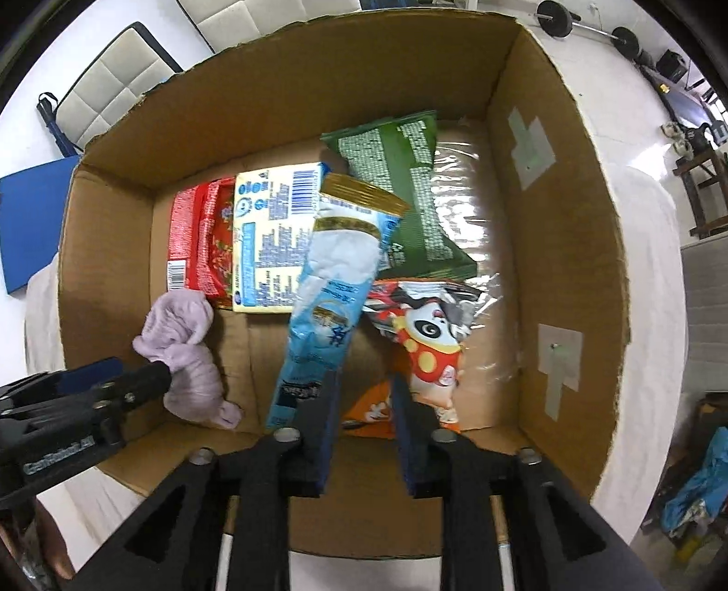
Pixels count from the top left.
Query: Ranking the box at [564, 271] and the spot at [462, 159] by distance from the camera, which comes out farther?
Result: The spot at [462, 159]
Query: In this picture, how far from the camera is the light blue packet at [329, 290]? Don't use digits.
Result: Thirteen centimetres
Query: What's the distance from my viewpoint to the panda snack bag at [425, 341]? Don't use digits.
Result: Fourteen centimetres
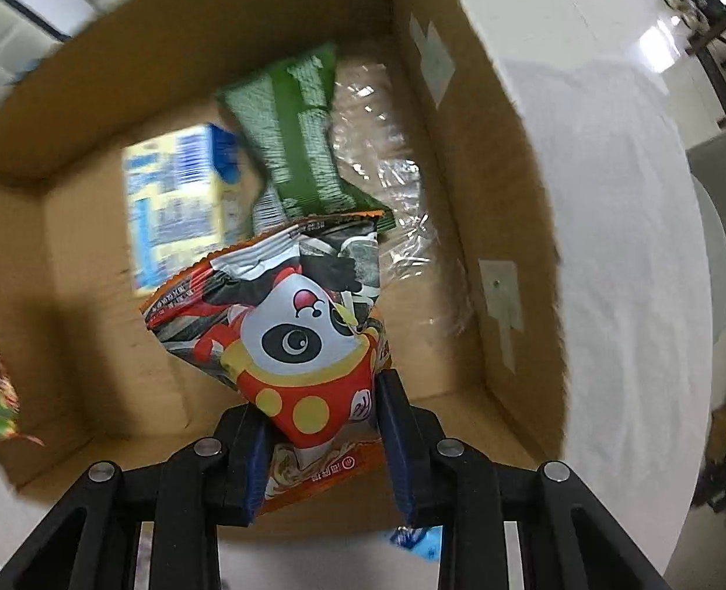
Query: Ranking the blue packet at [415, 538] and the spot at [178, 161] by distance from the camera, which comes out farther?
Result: The blue packet at [415, 538]
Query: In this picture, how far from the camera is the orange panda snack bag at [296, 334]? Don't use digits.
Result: Ten centimetres
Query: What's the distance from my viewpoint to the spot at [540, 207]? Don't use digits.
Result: Ten centimetres
